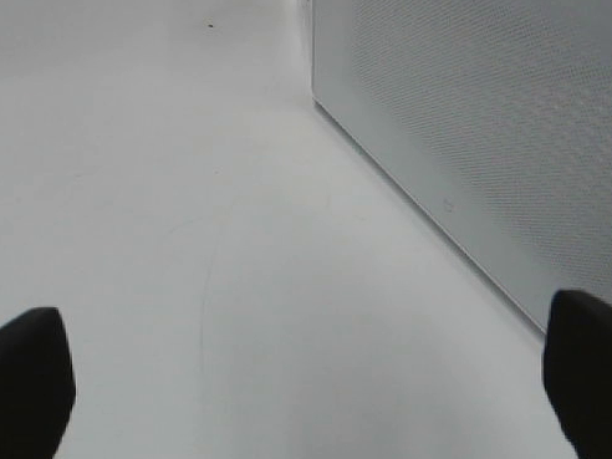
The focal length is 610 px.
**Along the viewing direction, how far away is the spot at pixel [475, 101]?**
353 millimetres

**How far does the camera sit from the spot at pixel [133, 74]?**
581 millimetres

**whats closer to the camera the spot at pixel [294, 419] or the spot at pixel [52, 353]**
the spot at pixel [52, 353]

